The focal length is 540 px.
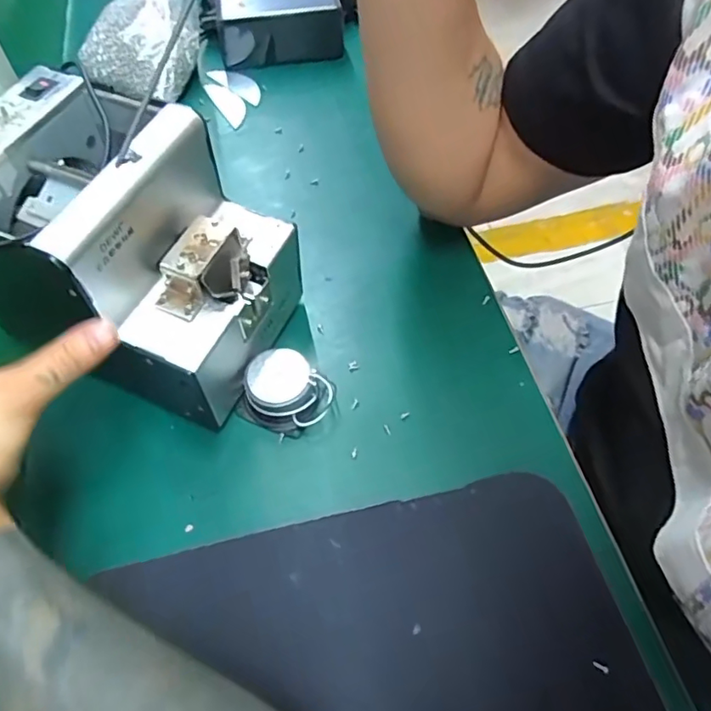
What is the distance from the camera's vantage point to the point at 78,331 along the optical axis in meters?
0.27

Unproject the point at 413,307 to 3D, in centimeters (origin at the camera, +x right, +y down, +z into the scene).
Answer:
(4.3, -3.7, 41.5)

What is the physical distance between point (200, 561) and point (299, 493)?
70mm

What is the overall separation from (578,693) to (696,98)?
285mm

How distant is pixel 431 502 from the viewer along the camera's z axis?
1.095ft

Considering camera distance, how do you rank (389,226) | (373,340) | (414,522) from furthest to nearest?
1. (389,226)
2. (373,340)
3. (414,522)

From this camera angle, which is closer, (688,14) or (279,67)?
(688,14)

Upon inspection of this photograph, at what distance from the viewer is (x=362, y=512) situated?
1.076ft

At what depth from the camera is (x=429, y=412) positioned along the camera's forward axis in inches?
14.58

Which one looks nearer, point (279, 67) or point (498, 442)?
point (498, 442)

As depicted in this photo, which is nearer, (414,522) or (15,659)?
(15,659)

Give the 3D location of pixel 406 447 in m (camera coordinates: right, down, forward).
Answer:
(0.032, 0.059, 0.355)

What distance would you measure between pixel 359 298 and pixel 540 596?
23.2 centimetres

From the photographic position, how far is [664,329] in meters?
0.32

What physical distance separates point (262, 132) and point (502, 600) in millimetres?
451

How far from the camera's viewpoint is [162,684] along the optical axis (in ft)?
0.67

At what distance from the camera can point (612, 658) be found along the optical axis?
28.7cm

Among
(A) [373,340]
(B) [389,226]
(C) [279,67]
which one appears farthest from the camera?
(C) [279,67]

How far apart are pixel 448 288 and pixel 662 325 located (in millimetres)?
150

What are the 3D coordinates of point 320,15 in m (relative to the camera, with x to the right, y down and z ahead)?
(-0.037, -0.351, 0.563)

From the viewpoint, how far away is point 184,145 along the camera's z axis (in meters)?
0.30

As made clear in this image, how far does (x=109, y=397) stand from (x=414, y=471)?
212mm

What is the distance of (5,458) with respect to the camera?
0.783ft
